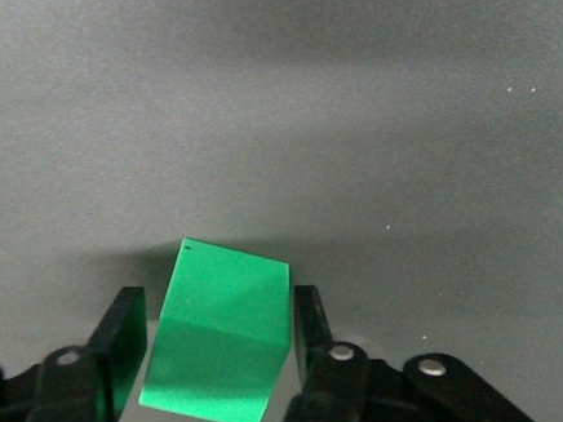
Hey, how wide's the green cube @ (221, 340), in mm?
34 mm

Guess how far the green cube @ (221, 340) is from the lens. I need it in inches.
5.0 in

